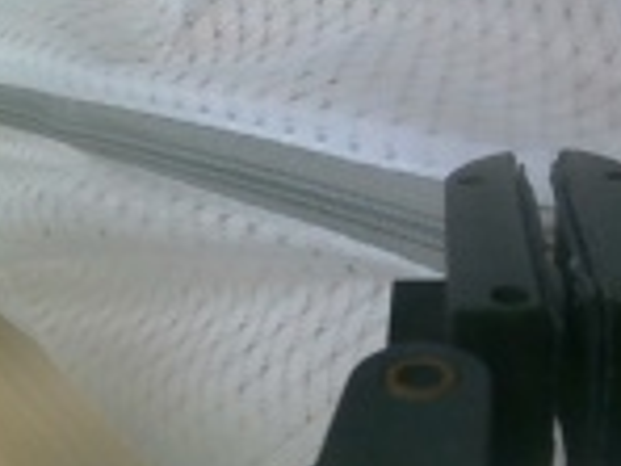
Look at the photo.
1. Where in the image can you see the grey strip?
x=153, y=149
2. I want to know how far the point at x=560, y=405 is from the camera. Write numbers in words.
eighty-four millimetres
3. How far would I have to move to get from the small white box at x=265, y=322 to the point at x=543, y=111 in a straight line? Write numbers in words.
no small white box in view
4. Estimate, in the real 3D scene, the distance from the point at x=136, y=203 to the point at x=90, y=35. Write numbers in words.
forty-one millimetres
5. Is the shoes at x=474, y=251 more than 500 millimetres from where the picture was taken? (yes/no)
shoes not found
